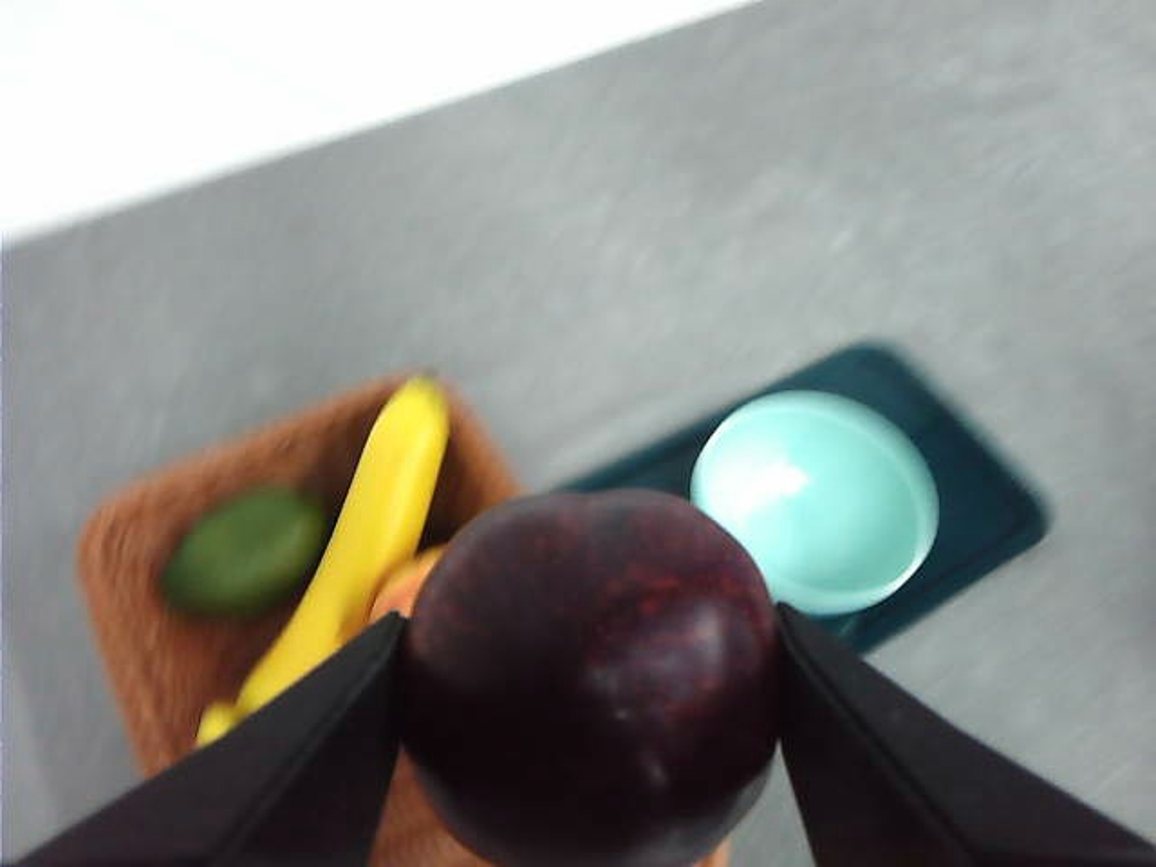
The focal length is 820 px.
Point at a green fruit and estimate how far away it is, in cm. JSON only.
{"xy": [242, 548], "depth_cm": 39.1}
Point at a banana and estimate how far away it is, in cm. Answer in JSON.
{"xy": [362, 535], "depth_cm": 39.2}
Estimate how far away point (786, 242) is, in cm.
60.4
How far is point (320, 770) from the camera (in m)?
0.088
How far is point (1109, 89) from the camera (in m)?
0.721
